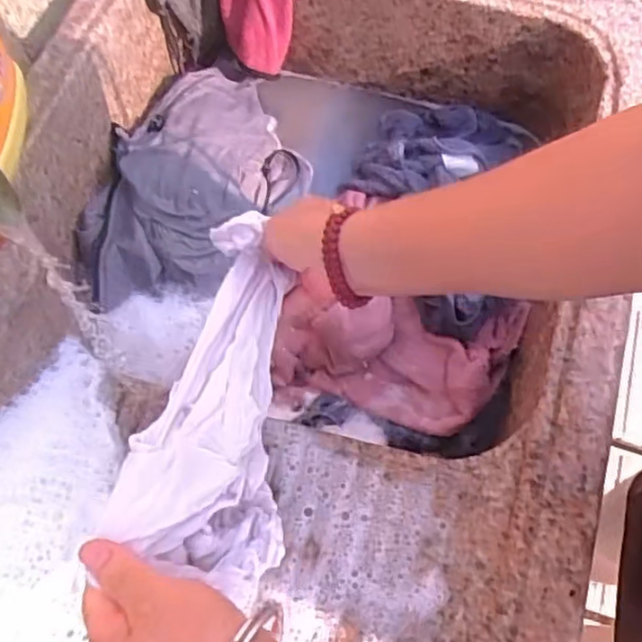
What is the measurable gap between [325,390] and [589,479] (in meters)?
0.254

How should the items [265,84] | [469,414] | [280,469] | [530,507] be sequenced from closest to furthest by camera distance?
[530,507] < [280,469] < [469,414] < [265,84]

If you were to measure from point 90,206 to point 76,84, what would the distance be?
0.118m

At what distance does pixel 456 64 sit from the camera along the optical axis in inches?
26.70

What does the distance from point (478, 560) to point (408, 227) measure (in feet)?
0.735

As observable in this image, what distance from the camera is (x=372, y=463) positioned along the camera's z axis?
485 millimetres

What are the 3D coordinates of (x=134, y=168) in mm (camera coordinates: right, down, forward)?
(-180, -147, 633)

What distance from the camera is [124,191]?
638 millimetres

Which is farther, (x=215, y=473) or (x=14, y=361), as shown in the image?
(x=14, y=361)

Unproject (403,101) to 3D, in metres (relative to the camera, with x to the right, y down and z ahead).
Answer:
(0.093, -0.248, 0.741)

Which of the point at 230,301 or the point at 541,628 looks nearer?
the point at 541,628

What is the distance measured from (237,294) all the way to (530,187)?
8.34 inches

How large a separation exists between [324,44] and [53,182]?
1.046 ft

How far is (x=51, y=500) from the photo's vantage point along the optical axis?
494 millimetres

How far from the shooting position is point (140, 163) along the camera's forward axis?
63.1 centimetres

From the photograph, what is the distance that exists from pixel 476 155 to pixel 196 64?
33.0 centimetres

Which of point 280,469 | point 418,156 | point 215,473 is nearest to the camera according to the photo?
point 215,473

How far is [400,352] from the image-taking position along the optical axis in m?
0.601

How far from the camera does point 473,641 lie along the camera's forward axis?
1.350 feet

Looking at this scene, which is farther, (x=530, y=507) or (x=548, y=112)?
(x=548, y=112)

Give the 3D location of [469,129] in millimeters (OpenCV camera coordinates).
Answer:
(163, -210, 717)

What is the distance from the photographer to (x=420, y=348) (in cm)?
59.7

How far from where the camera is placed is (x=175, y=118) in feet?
2.179
